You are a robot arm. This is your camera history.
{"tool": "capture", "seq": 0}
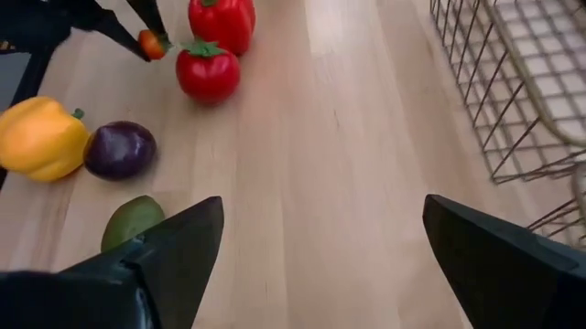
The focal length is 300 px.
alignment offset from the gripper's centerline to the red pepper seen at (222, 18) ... 88 millimetres left / 92 millimetres up
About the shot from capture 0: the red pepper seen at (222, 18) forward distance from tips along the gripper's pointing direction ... 273 millimetres
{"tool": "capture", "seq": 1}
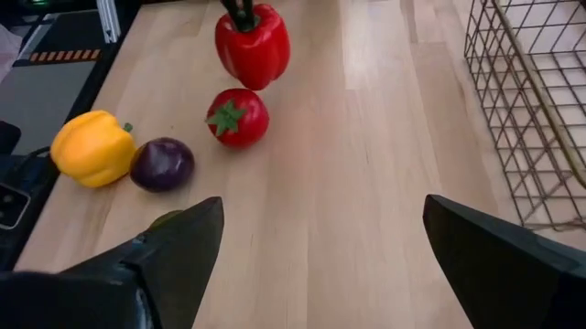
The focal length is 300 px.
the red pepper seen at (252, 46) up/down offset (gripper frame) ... 62 millimetres up
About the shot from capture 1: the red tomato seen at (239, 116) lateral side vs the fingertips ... left
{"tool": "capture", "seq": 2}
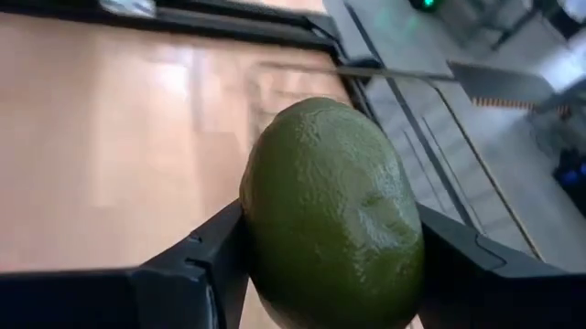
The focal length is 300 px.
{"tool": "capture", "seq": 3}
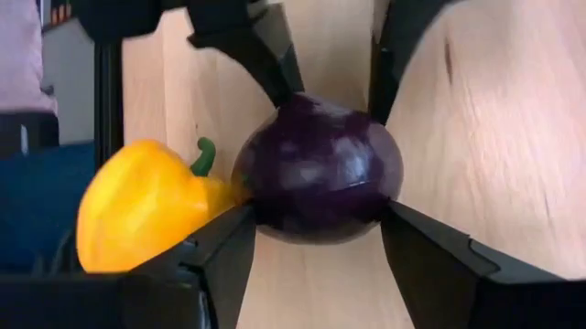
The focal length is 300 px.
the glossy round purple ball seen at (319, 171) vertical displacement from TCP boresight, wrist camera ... 26 millimetres up
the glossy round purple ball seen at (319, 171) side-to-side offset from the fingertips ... 3 millimetres left
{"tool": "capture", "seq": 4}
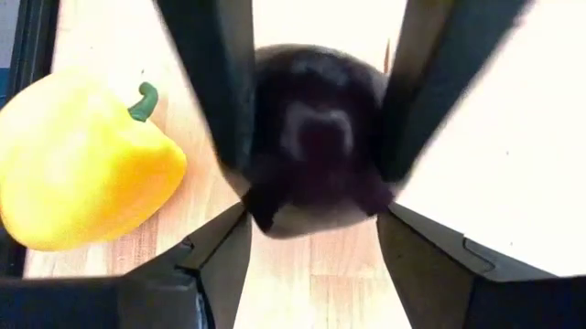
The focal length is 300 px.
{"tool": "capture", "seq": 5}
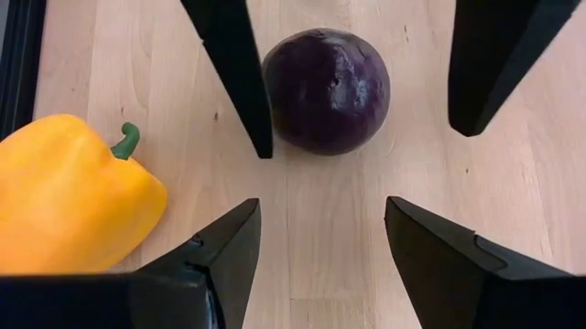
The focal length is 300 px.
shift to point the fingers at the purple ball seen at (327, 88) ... 6 millimetres right / 41 millimetres up
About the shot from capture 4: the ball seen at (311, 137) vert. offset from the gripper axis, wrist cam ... 34 millimetres up
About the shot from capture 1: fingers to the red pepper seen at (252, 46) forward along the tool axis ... 222 millimetres
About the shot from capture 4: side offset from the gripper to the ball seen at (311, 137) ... 5 millimetres left
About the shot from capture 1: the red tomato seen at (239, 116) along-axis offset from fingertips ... 230 millimetres
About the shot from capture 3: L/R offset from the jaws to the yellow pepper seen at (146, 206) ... 69 millimetres left
